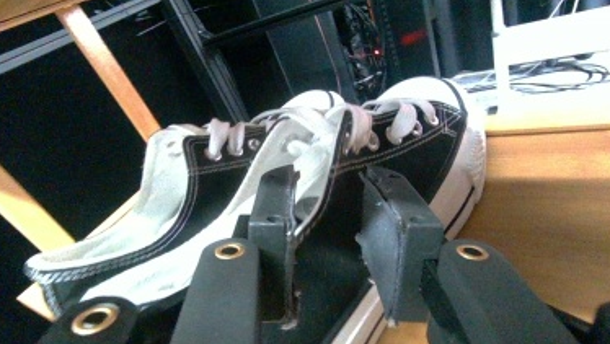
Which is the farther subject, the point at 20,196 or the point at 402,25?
the point at 402,25

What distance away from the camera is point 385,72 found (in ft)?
5.389

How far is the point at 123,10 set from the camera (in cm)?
111.9

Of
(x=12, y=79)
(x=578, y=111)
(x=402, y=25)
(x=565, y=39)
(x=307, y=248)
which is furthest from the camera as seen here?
(x=402, y=25)

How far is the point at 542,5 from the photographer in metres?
1.413

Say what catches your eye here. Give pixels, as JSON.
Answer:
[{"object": "sneaker", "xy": [309, 188]}]

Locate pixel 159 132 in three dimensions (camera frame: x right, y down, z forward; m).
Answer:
(-0.085, -0.023, 0.205)

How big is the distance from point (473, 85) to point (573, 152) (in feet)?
5.448

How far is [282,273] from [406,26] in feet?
5.128

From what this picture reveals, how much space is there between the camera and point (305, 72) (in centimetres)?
143.9

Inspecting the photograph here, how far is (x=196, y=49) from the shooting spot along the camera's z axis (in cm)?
127.6

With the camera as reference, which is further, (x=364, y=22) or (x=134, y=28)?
(x=364, y=22)

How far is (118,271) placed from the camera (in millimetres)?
141

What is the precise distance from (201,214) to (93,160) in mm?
1026

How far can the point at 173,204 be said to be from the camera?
0.175m

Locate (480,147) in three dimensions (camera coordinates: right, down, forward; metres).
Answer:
(0.095, -0.013, 0.195)

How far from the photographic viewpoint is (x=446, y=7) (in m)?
1.474

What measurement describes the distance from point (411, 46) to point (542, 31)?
1.472 ft
